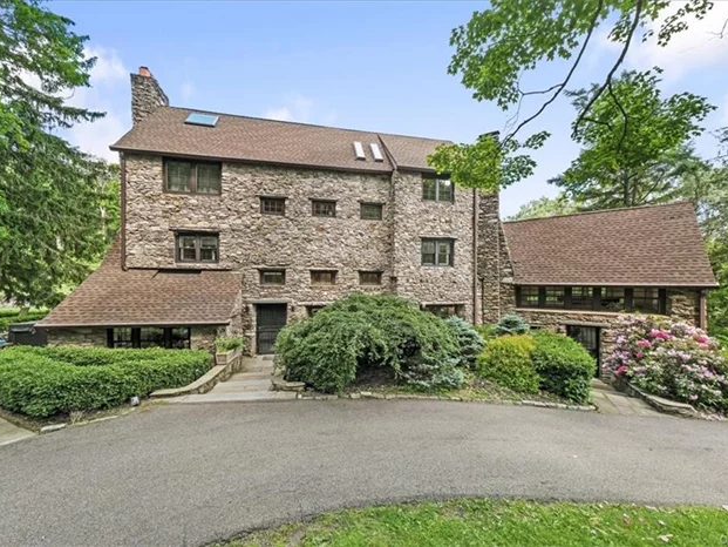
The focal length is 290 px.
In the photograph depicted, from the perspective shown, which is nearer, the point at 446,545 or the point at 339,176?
the point at 446,545

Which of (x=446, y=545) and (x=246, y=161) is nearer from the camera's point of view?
(x=446, y=545)

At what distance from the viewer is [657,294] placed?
36.1ft

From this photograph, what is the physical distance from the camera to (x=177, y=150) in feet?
38.3

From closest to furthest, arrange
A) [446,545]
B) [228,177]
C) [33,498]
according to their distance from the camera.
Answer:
[446,545] → [33,498] → [228,177]

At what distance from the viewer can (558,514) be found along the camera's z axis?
3.37 m

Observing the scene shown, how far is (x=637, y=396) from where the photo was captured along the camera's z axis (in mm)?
8317

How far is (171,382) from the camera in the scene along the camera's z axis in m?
7.40

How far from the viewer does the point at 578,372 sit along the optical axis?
24.5 ft

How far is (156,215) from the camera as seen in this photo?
11.6 metres

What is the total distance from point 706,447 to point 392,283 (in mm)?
9879

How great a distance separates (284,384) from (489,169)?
7315mm

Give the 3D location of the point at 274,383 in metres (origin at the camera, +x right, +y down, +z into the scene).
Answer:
(-2.26, 2.80, 7.59)

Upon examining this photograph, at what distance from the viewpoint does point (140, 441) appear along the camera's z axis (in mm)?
5144

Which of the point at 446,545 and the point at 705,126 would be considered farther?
the point at 705,126

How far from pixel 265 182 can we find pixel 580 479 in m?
13.0

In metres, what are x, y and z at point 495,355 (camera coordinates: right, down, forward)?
(3.74, 2.31, 8.23)

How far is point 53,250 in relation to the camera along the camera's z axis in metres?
14.1

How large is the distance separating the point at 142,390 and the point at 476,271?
12.9m

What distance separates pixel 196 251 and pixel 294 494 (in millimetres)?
10853

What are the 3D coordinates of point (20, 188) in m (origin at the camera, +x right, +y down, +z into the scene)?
(-14.15, -3.51, 12.58)

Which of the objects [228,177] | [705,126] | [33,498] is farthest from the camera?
[228,177]

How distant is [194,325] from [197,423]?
4636 mm
